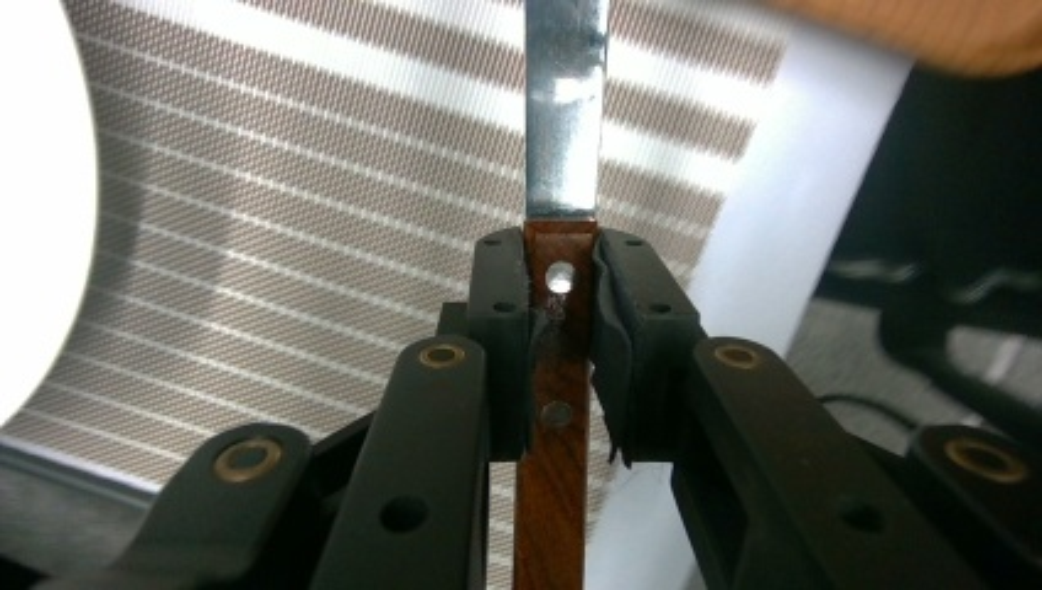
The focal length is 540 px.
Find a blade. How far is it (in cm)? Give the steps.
Location: (554, 141)
Opposite edges: (527, 109), (600, 109)
Size in the image = 600 - 527 = 73 px
Real size ≈ 1.3 cm
Depth = focal length × real size / size in the image = 540 × 1.3 / 73 = 9.6 cm
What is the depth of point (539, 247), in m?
0.099
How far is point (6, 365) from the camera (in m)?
0.156
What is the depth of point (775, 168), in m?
0.161
